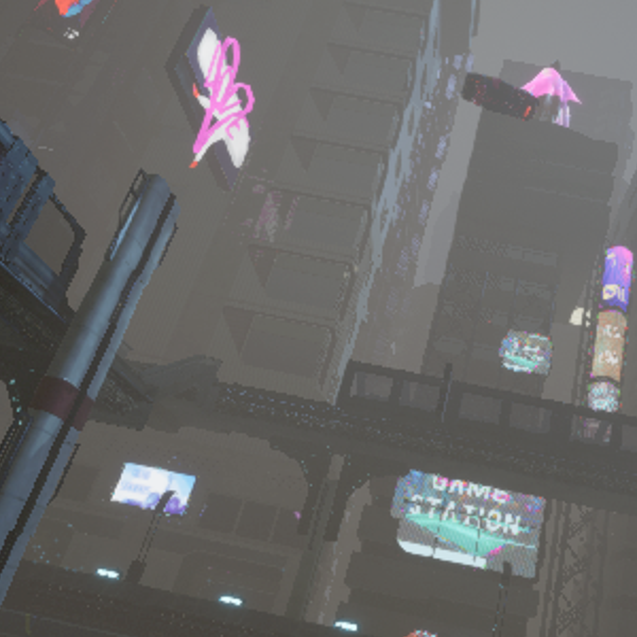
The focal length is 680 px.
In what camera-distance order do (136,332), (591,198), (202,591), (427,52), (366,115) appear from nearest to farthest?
1. (202,591)
2. (591,198)
3. (136,332)
4. (366,115)
5. (427,52)

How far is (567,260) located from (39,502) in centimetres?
4478

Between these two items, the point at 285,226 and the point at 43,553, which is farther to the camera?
the point at 285,226

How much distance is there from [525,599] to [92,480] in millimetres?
31538

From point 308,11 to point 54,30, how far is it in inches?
973

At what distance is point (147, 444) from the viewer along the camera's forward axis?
56208 millimetres

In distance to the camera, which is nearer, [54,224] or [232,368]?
[232,368]

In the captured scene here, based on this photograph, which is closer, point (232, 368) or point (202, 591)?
point (202, 591)

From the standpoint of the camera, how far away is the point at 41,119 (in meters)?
67.9

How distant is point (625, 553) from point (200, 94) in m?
44.9

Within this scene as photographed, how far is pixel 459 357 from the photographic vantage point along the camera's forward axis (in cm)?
4855

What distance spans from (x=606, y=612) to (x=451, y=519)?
12394mm

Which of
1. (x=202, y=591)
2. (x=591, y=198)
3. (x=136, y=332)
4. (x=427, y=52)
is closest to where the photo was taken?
(x=202, y=591)

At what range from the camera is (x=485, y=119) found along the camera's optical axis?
186 ft

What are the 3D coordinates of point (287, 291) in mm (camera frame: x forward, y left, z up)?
(57810, 2071, 2189)

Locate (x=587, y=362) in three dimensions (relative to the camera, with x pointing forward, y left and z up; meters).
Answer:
(46.27, -19.44, -3.11)

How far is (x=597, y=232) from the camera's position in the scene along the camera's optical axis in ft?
167

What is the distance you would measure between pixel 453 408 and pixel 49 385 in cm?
1986

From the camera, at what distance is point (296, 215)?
61106mm

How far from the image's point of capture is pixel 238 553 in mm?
48466

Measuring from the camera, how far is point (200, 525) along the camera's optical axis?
164 ft

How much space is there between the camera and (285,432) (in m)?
38.6

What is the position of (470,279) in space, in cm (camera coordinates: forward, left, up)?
(4865, -1126, 292)
